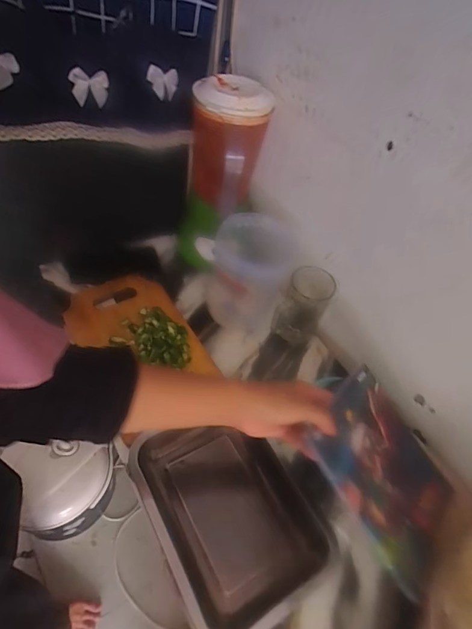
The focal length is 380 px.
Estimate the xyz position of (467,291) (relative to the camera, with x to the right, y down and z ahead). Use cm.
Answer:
(34.4, -3.4, 57.3)

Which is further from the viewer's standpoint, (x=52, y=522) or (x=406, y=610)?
(x=52, y=522)

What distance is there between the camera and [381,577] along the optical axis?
475 millimetres

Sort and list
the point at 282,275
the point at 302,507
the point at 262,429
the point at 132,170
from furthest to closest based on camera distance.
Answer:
the point at 132,170 → the point at 282,275 → the point at 302,507 → the point at 262,429

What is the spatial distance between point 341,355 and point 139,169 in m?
0.486

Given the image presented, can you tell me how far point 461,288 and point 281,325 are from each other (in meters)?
0.277

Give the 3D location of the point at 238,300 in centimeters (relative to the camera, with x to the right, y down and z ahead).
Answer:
(0.3, -2.3, 62.7)

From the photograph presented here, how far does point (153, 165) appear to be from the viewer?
67.7 cm

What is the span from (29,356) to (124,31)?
0.499 m

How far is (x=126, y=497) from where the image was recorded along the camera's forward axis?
1137 mm

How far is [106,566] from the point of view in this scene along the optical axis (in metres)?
1.044

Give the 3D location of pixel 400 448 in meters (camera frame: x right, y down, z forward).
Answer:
(0.208, 0.171, 0.488)

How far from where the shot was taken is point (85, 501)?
932 millimetres

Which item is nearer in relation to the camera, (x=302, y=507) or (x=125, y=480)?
(x=302, y=507)

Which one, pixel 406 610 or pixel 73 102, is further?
pixel 73 102

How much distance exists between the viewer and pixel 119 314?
0.642m

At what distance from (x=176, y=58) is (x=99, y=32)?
0.138m

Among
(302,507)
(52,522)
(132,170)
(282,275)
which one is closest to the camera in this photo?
(302,507)

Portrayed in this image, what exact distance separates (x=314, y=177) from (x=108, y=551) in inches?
42.94

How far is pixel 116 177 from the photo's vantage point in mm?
704

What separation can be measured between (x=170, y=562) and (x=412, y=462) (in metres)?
0.318

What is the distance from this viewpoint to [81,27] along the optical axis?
51.1cm

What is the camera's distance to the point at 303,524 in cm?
50.3
